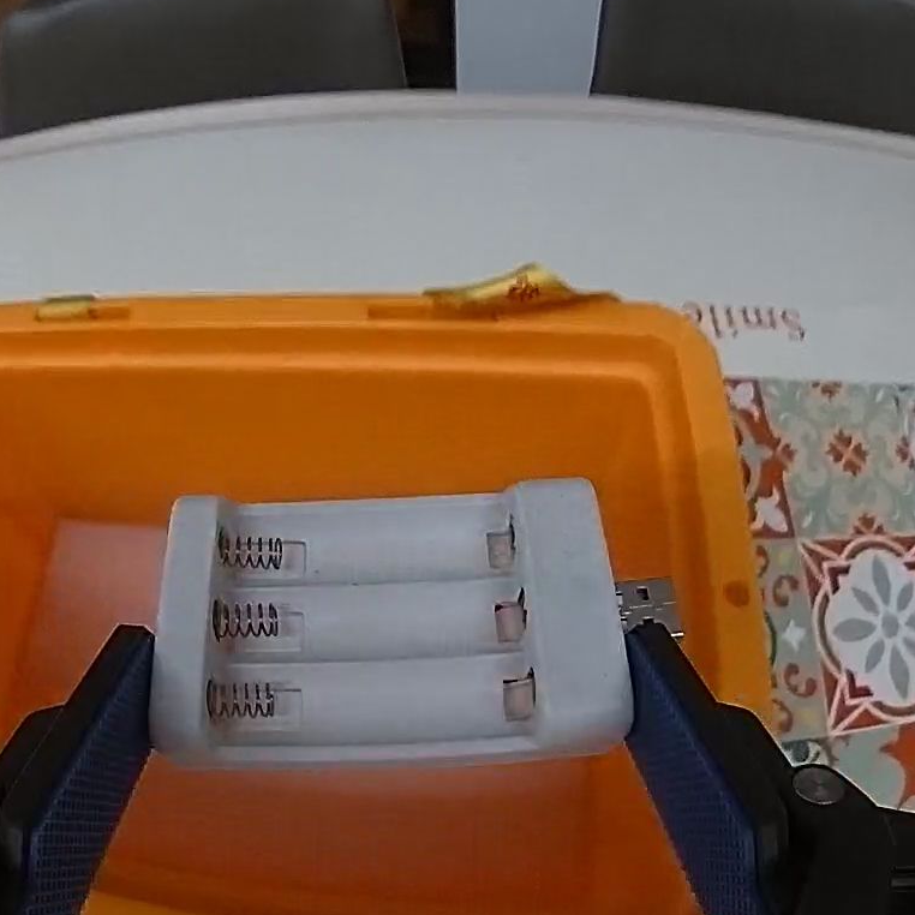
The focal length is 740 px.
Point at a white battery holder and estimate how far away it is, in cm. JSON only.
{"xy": [454, 626], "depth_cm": 12.0}
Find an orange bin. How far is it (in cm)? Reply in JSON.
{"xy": [21, 453], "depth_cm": 29.1}
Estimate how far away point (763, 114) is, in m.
0.55
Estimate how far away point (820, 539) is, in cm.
32.5
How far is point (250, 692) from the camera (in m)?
0.11
